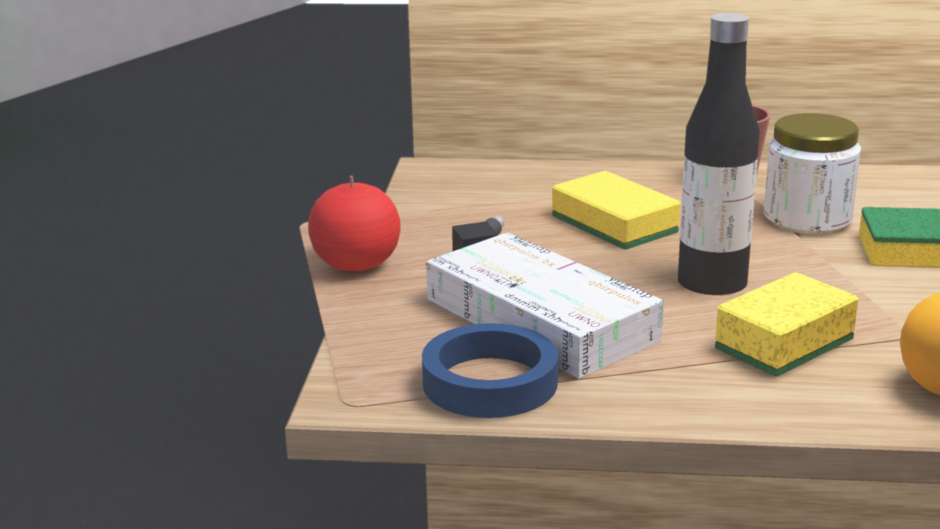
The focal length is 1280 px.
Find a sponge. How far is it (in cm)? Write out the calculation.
Pixel: (786, 323)
Edges: (723, 351), (854, 295)
Apparent size = √((854 - 723)² + (351 - 295)²) = 142 px
Physical size ≈ 11.2 cm
Depth = focal length · physical size / apparent size = 1280 · 11.2 / 142 = 101.0 cm
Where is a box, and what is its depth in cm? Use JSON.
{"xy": [547, 300], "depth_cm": 100.0}
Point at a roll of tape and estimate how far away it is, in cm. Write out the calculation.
Pixel: (490, 392)
Edges: (422, 370), (557, 370)
Apparent size = 557 - 422 = 135 px
Physical size ≈ 9.8 cm
Depth = focal length · physical size / apparent size = 1280 · 9.8 / 135 = 92.9 cm
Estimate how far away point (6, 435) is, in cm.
239.7
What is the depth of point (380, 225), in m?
1.108
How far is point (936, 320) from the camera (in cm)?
89.9
